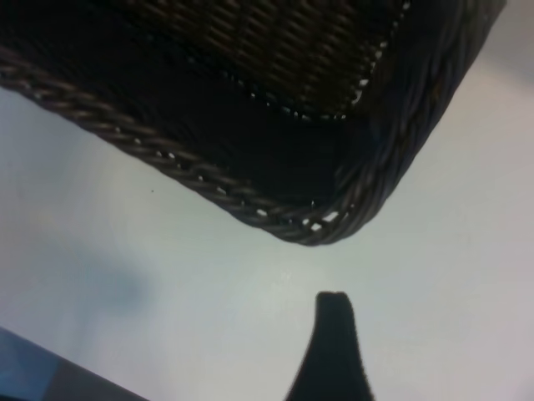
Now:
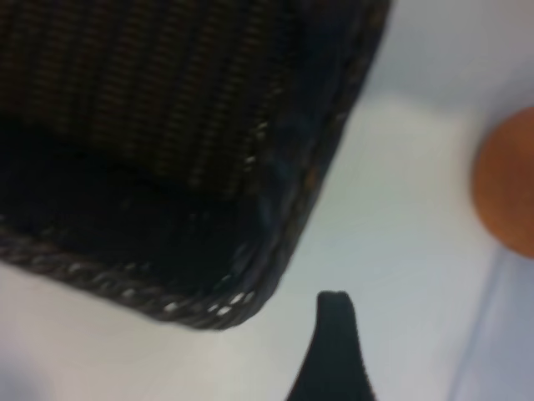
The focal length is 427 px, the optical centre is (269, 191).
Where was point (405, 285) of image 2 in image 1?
[493, 243]
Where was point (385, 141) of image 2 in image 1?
[495, 86]
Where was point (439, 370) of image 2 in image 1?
out of view
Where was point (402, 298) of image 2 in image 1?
[488, 257]
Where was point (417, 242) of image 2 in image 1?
[514, 200]
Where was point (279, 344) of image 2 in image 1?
[350, 287]
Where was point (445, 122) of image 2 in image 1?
out of view
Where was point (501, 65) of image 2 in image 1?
out of view
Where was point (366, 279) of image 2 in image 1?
[451, 233]
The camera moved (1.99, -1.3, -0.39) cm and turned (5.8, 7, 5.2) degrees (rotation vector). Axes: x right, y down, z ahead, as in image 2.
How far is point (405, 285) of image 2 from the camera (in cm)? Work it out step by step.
Match in image 1: (493, 243)
Lens distortion: small
Without the rotation = (493, 243) rotated by (-5.8, -7, -5.2) degrees = (438, 266)
Disparity in x = 438 - 405 = 33 px
Pixels from centre = 438 - 269 = 169 px
Depth = (focal length × move right - pixels from centre × move ahead) / disparity = (427 × 1.99 - 169 × (-0.39)) / 33 = (849.73 - (-65.91)) / 33 = 915.64 / 33 = 27.7 cm
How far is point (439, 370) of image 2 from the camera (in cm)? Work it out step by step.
Match in image 1: out of view, so can't triangulate
Depth ≈ 27.8 cm
